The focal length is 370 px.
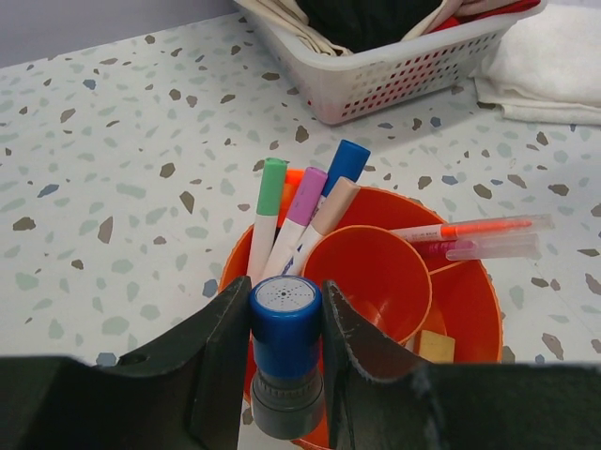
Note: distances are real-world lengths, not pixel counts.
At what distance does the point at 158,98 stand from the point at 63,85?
0.116 meters

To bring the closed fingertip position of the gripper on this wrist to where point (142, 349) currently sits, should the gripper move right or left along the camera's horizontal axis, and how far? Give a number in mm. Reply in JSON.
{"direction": "left", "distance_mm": 28}

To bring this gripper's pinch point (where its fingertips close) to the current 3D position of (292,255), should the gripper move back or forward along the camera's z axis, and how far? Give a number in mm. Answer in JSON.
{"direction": "forward", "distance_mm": 48}

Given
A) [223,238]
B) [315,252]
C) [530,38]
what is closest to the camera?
[315,252]

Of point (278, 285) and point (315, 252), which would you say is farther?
point (315, 252)

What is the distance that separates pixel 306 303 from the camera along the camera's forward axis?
0.125 meters

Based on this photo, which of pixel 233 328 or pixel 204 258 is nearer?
pixel 233 328

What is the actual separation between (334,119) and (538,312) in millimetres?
252

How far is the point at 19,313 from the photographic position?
27.9cm

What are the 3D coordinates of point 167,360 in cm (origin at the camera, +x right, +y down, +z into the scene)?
(-2.8, 2.6, 7.3)

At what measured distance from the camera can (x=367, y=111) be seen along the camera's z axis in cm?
38.8

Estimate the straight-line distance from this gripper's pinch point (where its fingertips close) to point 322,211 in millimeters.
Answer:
54

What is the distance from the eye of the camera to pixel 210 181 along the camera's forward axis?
351 millimetres

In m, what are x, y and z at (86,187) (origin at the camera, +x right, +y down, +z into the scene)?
(-0.208, -0.039, 0.344)

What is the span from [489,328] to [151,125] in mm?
365

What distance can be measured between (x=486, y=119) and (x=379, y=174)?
153 mm

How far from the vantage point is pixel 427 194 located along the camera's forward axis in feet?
1.144

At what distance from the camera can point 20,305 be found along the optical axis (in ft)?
0.928

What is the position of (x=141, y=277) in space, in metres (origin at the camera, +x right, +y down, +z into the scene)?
(-0.135, 0.041, 0.297)

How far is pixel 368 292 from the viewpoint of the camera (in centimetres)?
23.5

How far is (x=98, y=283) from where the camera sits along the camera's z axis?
29.4 cm

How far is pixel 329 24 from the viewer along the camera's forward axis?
0.288 m

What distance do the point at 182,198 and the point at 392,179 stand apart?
0.200 metres

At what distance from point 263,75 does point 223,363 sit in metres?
0.413

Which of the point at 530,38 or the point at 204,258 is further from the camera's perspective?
the point at 530,38

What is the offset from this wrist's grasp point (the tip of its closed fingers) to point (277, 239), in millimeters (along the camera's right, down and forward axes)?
(-8, -18, 56)

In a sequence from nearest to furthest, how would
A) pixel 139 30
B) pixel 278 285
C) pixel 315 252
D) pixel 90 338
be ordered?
1. pixel 278 285
2. pixel 315 252
3. pixel 90 338
4. pixel 139 30
